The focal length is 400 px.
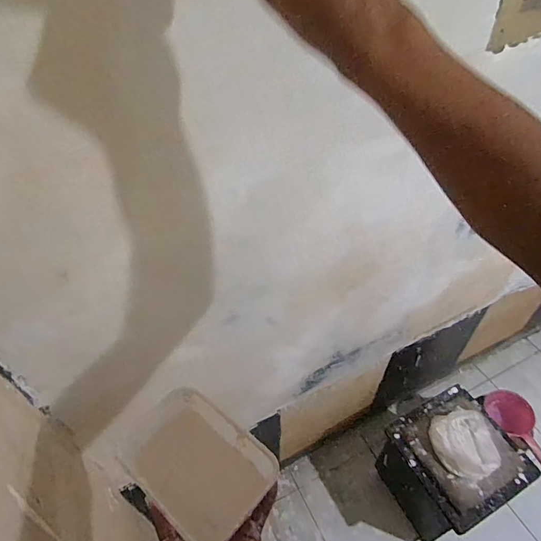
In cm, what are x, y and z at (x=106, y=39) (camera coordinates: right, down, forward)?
(-14.0, -19.7, 34.2)

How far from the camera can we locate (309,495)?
135.3 cm

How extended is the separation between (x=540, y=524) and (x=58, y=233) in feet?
5.207

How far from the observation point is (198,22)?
36.0cm

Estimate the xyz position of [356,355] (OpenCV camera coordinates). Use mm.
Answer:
(229, 226, 1067)

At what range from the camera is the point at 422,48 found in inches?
10.49

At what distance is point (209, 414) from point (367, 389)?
3.010ft

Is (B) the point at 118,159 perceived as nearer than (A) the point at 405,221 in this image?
Yes

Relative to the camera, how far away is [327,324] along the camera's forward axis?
87.0 centimetres

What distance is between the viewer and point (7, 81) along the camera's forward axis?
0.326 meters

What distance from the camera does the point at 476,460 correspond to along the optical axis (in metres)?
1.024

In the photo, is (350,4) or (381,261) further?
(381,261)

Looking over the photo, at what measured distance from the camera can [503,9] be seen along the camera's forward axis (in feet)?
1.729

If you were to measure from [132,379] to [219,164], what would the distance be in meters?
0.499

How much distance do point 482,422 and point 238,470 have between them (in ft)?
2.973

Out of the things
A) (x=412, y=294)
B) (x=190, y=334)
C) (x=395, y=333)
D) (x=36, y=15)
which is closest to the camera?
(x=36, y=15)

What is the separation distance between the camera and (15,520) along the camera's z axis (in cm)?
42.6

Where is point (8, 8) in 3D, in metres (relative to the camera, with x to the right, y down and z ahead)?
(-0.195, -0.195, 0.299)

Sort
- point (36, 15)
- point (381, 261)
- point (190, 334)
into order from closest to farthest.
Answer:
point (36, 15), point (190, 334), point (381, 261)

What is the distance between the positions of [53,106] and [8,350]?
0.319 meters

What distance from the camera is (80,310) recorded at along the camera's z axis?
0.520 metres

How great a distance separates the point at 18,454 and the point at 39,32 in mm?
464

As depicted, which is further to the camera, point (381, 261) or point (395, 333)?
point (395, 333)
